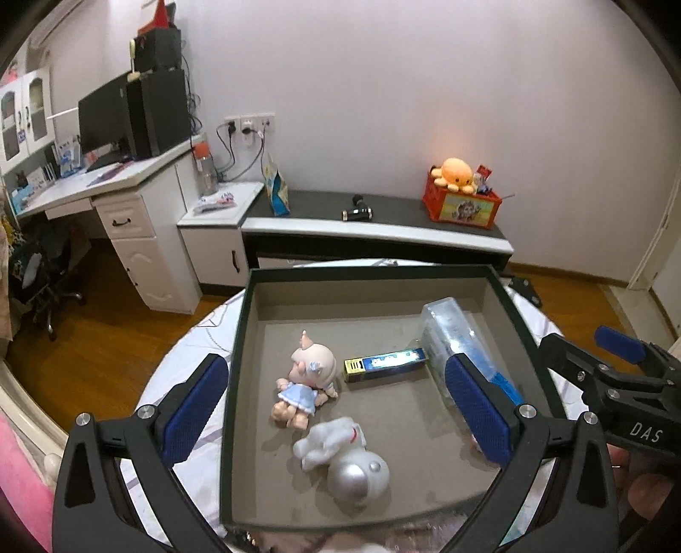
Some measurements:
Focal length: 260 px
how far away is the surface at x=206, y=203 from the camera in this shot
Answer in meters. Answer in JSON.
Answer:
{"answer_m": 1.012}
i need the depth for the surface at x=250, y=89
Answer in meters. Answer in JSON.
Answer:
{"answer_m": 0.894}
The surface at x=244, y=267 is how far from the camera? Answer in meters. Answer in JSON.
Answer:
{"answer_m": 1.105}
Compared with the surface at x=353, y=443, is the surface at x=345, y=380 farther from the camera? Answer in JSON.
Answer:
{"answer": true}
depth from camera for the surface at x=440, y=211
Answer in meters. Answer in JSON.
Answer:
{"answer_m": 1.043}
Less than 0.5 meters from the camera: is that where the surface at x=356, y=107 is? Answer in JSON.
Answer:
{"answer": false}
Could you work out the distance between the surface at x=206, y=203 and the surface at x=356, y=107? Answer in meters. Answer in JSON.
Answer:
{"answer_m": 0.772}
